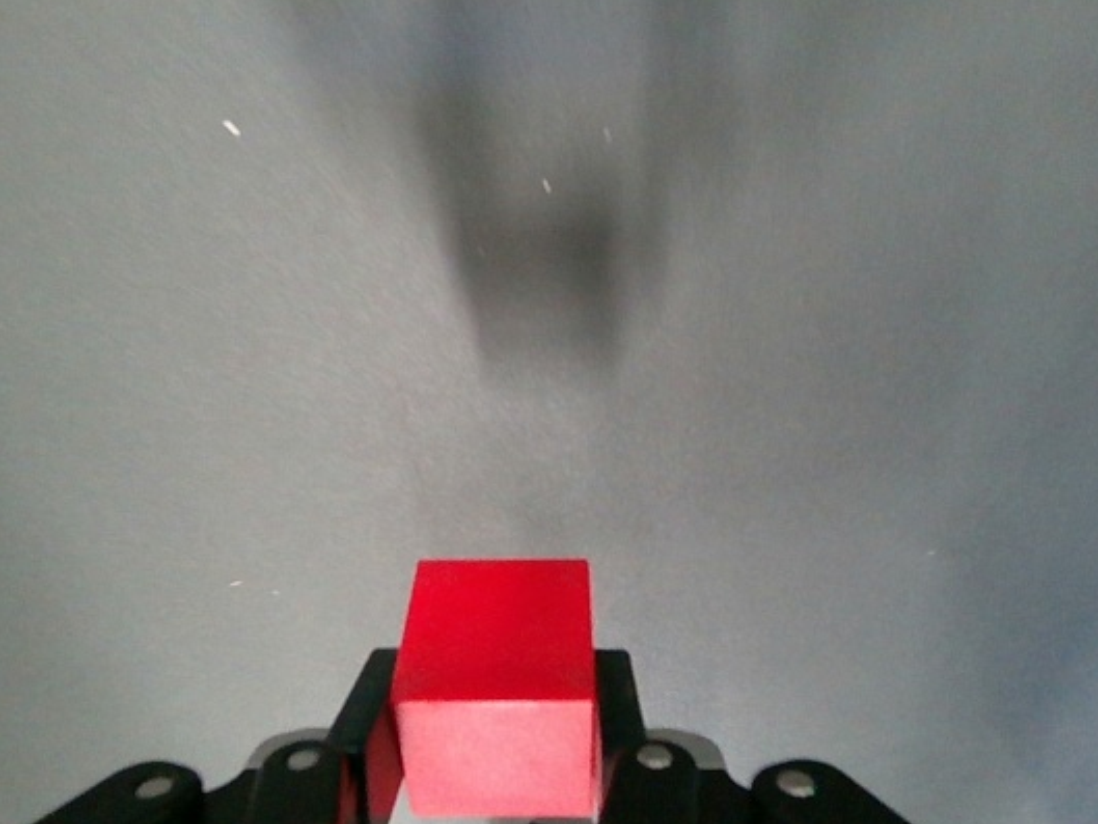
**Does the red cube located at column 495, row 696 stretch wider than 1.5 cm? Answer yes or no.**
yes

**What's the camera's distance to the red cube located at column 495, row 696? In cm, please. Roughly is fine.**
14

